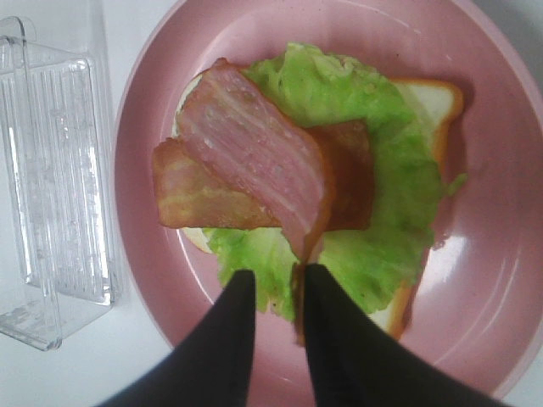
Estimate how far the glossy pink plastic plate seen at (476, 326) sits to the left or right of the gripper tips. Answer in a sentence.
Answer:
The lateral shift required before the jaws line up with the glossy pink plastic plate is 7.9 cm to the right.
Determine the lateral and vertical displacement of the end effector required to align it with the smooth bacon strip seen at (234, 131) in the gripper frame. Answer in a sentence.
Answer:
Centering the claw on the smooth bacon strip seen at (234, 131) means moving it 1.4 cm to the left and 3.0 cm up.
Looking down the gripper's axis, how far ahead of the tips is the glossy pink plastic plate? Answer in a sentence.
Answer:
The forward offset of the glossy pink plastic plate from the gripper's fingertips along the approach axis is 3.2 cm.
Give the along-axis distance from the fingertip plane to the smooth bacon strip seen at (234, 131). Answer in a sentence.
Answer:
In the pointing direction, the distance still to close between the jaws and the smooth bacon strip seen at (234, 131) is 7.6 cm.
